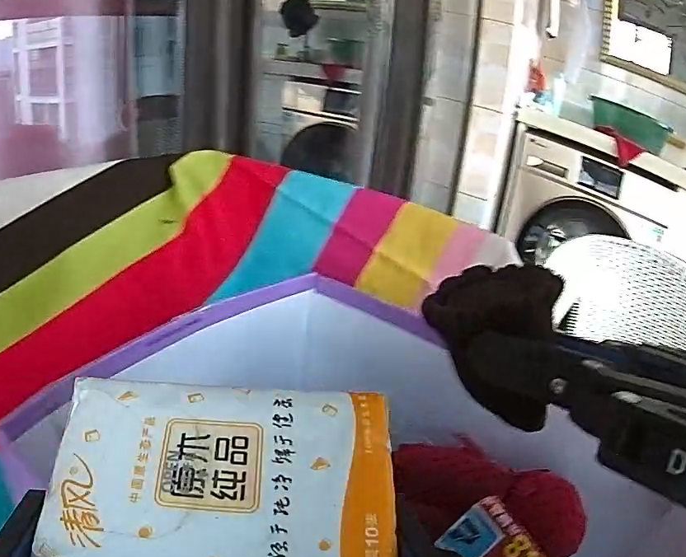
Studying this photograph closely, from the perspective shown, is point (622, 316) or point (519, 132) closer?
point (622, 316)

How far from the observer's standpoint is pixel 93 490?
0.276ft

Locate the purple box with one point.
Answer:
[89,373]

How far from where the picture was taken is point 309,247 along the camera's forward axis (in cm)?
39.4

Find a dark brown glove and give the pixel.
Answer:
[485,307]

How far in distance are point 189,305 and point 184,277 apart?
2.5 cm

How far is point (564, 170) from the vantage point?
1497 millimetres

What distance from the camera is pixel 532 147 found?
153.1cm

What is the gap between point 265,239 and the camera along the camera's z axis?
41.4 cm

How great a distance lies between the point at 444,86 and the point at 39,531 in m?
1.474

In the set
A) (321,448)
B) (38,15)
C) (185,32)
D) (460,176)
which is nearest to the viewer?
(321,448)

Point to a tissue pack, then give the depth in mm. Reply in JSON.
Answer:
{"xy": [221, 497], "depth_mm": 89}

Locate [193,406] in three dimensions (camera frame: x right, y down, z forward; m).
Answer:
(-0.031, 0.027, 0.100)

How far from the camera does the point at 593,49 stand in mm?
1601

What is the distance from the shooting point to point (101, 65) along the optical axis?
48.3cm

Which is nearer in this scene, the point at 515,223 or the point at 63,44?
the point at 63,44

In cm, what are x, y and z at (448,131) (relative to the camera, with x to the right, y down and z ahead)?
(32.1, -43.0, 143.5)

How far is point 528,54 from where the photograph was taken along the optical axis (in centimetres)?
147.2

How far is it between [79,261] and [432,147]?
1.229 m

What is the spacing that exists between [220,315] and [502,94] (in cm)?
137.9
